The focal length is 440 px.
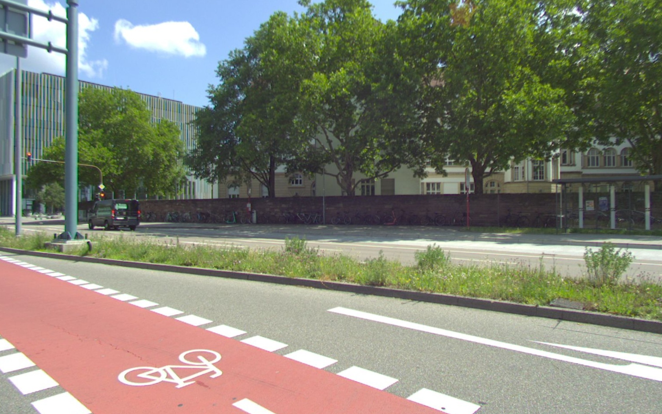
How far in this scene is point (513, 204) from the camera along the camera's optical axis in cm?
2923

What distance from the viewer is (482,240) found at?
790 inches

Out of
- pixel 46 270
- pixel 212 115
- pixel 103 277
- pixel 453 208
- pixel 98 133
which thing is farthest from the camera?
pixel 98 133

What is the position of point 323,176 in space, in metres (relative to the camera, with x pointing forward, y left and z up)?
(44.90, 0.71, 2.96)

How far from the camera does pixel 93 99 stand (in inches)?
2033

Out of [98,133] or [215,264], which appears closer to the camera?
[215,264]

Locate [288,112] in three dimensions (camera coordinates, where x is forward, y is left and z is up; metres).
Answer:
(33.87, 3.24, 7.03)

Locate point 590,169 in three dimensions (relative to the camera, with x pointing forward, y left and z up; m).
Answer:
(60.81, -36.08, 5.08)

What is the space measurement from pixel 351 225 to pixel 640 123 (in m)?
20.6

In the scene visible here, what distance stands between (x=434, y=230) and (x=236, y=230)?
14.8 meters

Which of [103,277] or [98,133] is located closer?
[103,277]

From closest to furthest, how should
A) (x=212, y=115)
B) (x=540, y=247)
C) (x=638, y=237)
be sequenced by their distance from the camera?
(x=540, y=247) → (x=638, y=237) → (x=212, y=115)

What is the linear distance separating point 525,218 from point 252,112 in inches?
774

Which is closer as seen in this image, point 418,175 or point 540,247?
point 540,247

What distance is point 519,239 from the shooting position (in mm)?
19007

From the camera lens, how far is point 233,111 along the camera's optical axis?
1404 inches

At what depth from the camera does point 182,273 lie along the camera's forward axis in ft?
30.2

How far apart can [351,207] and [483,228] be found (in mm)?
10983

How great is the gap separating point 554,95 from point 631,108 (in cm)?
859

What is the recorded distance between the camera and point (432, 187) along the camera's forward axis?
62.8 meters

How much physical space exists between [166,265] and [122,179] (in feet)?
172

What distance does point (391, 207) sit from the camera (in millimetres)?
32746

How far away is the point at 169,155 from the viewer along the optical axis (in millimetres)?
53529
